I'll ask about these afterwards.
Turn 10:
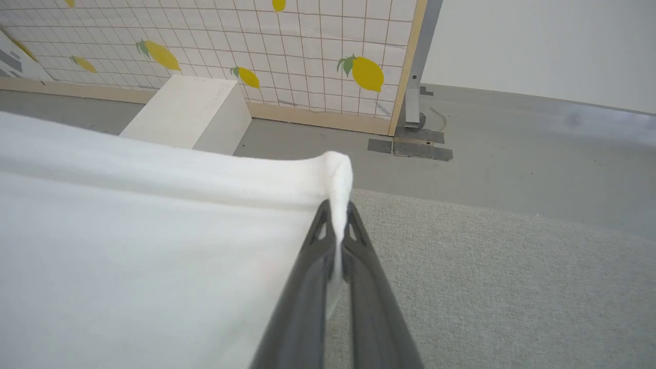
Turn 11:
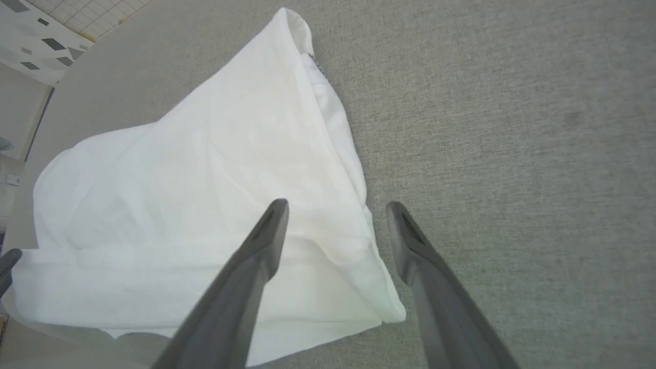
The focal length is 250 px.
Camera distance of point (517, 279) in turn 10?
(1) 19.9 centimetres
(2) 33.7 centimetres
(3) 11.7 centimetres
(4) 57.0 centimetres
1

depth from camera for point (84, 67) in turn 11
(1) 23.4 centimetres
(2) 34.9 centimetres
2

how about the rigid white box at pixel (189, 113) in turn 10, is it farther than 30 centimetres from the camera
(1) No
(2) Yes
2

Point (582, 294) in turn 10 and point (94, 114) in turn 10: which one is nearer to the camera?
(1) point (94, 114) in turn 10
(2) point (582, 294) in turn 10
2

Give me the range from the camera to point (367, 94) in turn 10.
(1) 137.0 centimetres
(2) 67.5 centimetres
2

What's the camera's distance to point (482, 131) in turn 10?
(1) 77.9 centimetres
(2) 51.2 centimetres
1

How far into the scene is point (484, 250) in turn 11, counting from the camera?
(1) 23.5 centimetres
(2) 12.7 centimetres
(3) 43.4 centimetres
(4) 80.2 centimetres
2

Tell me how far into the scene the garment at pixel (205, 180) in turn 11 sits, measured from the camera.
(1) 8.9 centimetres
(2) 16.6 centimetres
2

